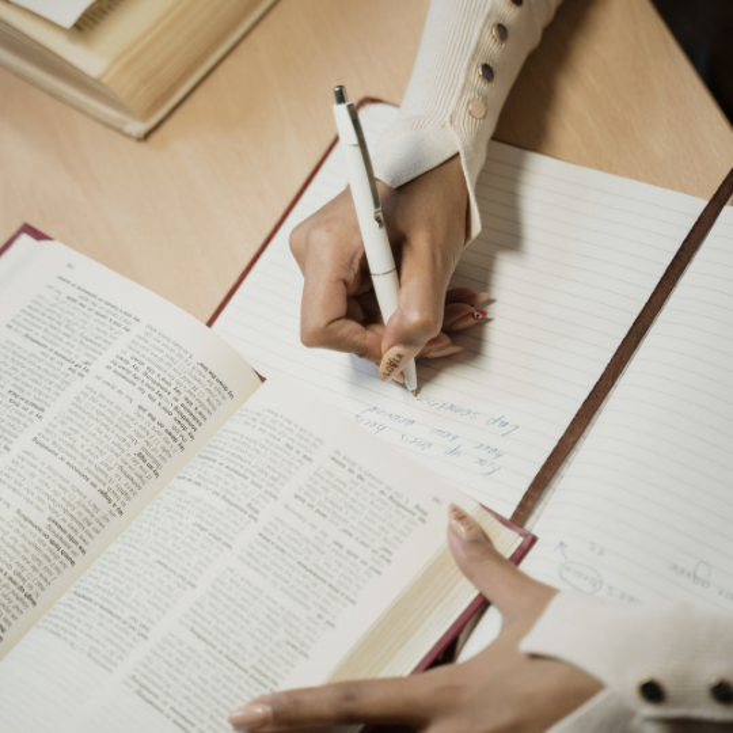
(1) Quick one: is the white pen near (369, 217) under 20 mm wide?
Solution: Yep.
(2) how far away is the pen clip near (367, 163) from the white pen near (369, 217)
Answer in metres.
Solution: ~0.023 m.
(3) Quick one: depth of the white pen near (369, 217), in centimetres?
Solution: ~38.3 cm.
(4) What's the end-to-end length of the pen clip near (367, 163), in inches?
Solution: ~2.0 in.
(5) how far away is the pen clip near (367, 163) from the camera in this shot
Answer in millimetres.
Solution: ~372 mm.
